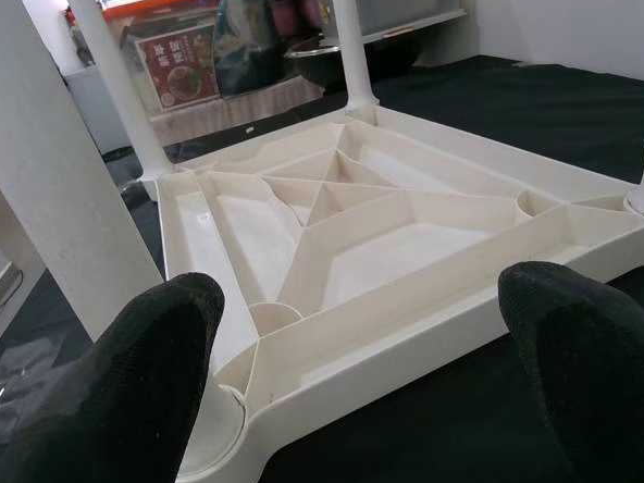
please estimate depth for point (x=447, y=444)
Close to 8.0 in.
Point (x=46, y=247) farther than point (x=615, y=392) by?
Around 2.7 in, I think.
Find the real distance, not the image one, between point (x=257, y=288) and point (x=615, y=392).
Around 11.8 in, point to point.
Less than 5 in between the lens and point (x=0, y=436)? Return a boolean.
False
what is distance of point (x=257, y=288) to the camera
About 13.8 in from the camera.
